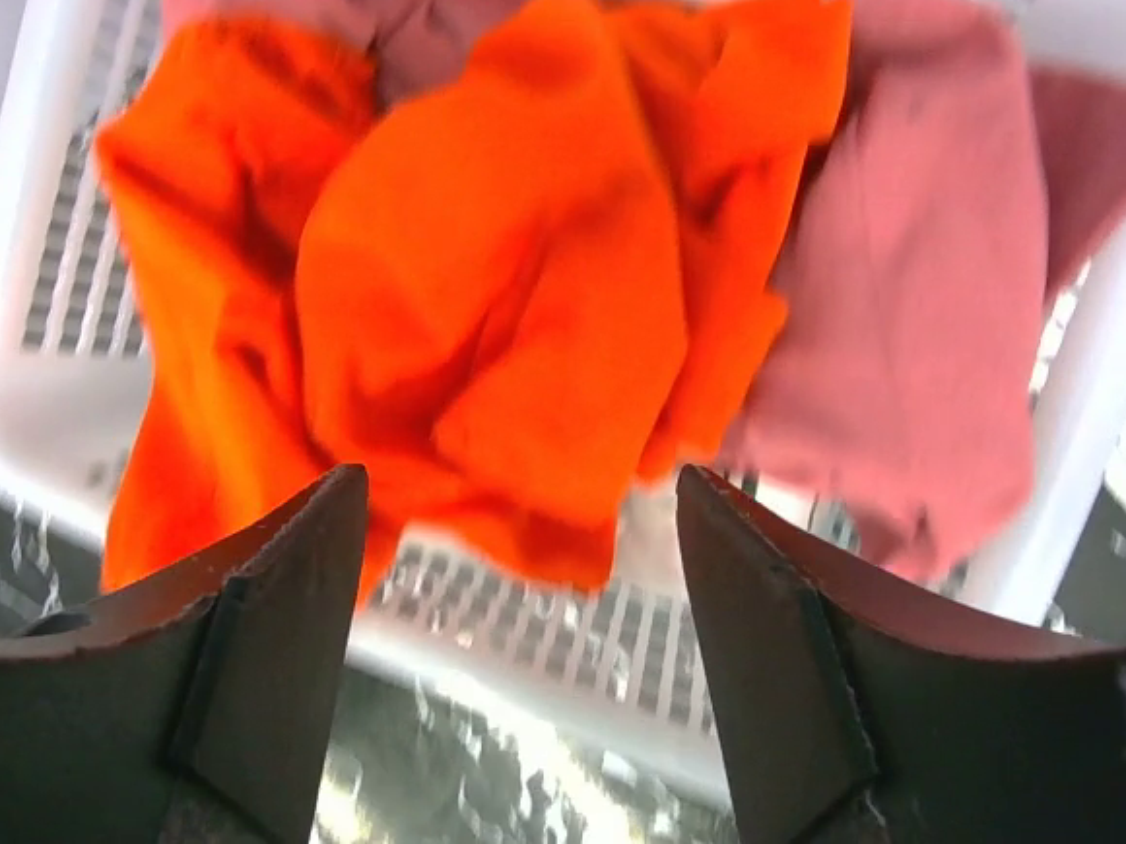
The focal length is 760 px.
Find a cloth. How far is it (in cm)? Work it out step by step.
Pixel: (496, 299)
Edges: (138, 297), (763, 288)
Span in pixels = sqrt((763 - 138)^2 + (297 - 288)^2) = 625 px
Physical span ≈ 19.0 cm
Distance from the camera = focal length * physical span / span in pixels = 760 * 19.0 / 625 = 23.1 cm
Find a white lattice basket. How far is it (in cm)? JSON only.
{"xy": [51, 369], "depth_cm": 28.1}
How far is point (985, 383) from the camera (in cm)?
18.9
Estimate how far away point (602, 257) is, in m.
0.197
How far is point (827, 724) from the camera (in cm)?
7.7
